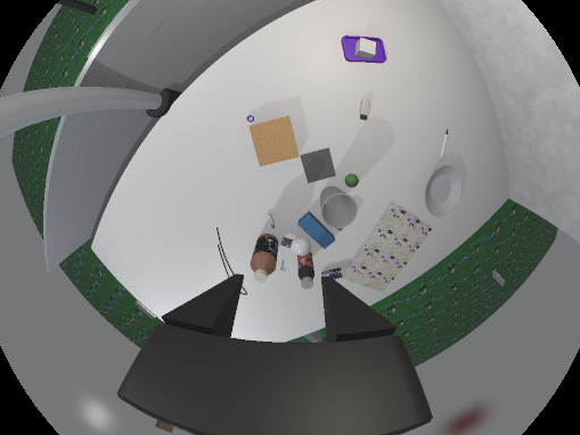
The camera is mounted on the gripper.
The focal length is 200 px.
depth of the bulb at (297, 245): 20.3 in
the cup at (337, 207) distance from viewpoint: 19.4 in
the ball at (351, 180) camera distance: 17.7 in
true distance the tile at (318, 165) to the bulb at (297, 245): 8.3 in
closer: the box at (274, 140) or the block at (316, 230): the box
